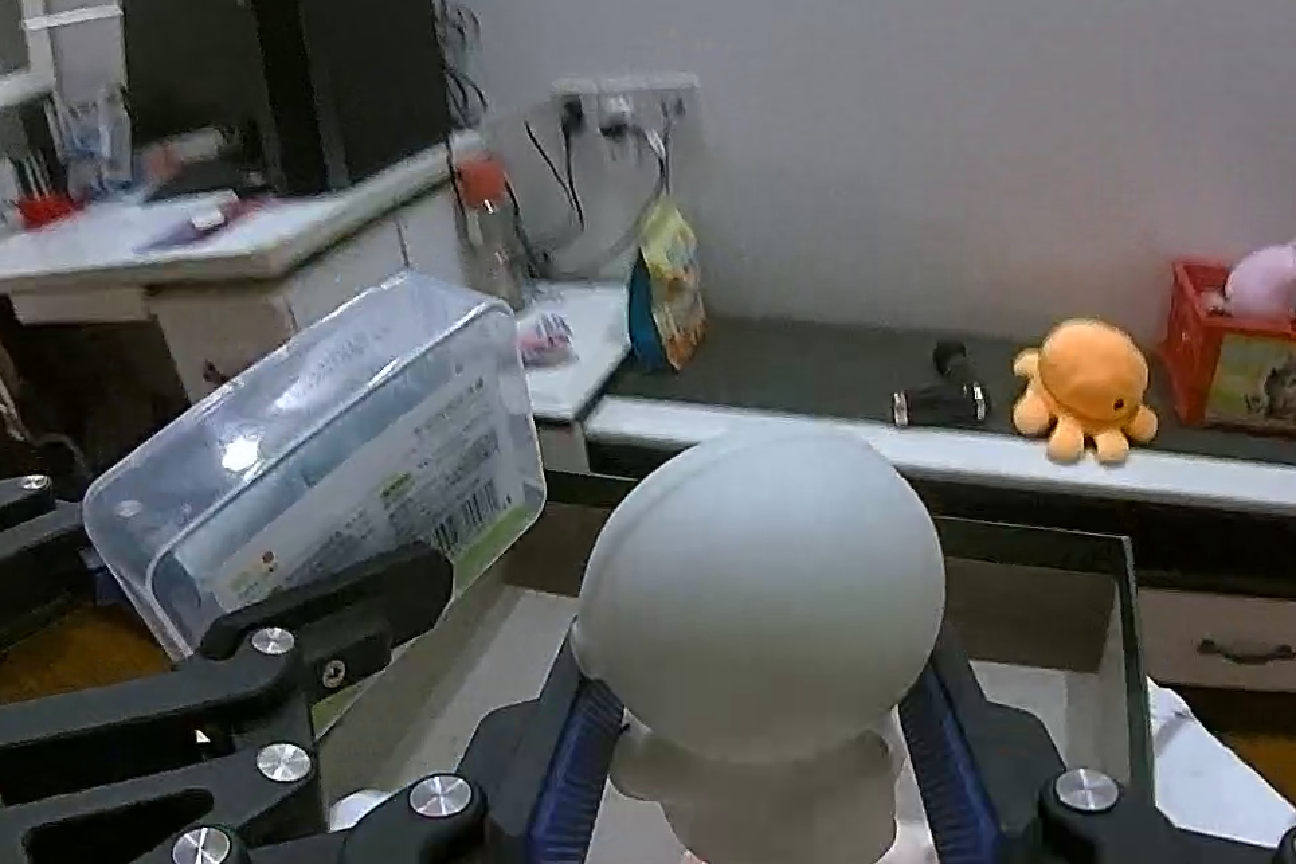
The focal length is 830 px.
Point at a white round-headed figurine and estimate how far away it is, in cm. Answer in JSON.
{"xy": [760, 599], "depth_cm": 8.8}
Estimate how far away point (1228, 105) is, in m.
0.964
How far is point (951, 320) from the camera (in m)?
1.254
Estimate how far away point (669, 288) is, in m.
1.170
